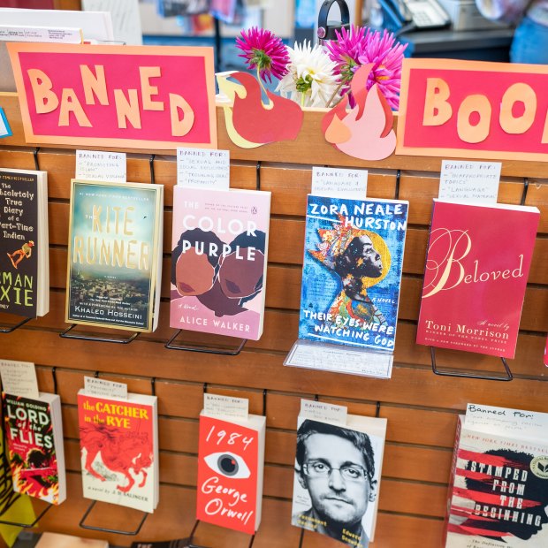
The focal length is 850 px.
Next: overall length of the pink book cover located at (476,276). (Unit: cm) Tell me briefly.
Answer: Looks like 20 cm.
Determine whether the pink book cover located at (476,276) is narrower than 10 cm. True or false?
Answer: false
Whats the length of the flower arrangement
(Unit: cm) Tell me briefly.
Answer: 23 cm end to end.
